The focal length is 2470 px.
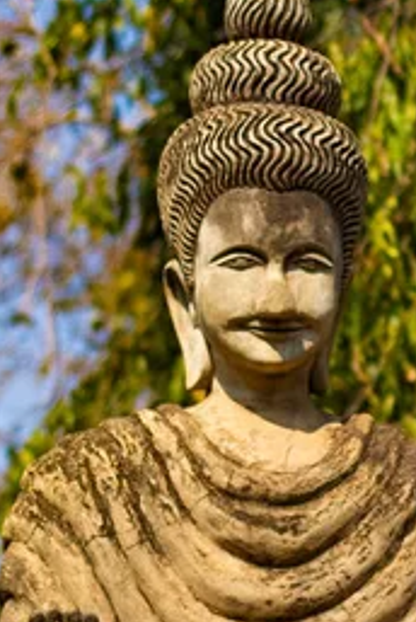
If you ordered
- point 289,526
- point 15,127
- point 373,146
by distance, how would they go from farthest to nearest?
point 15,127, point 373,146, point 289,526

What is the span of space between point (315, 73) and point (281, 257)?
0.50m

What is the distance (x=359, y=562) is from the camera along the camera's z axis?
18.2ft

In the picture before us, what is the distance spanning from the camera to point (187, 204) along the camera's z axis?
19.7 feet

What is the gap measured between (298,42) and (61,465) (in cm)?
127

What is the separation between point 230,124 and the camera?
5.87 m

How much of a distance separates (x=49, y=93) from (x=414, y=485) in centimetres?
703

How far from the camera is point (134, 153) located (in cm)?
1134

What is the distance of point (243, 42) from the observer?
19.9 ft

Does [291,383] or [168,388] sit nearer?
[291,383]

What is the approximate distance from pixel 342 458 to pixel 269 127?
80 centimetres

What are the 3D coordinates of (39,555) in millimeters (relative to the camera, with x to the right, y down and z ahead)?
(-379, 551, 5586)

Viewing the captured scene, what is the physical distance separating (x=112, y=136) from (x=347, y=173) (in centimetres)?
594

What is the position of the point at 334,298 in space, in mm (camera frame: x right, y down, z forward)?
(304, -29, 5917)

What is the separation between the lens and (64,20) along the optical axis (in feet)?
38.2

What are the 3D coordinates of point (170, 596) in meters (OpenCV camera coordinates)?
(-0.08, 0.63, 5.48)

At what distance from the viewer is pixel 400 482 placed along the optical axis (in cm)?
568

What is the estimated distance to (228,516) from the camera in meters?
5.57

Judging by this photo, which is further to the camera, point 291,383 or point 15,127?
point 15,127

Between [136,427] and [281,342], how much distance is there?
1.30 feet

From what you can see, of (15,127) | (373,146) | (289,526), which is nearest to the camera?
(289,526)

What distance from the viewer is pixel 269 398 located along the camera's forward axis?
5906 mm

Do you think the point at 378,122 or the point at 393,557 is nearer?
the point at 393,557
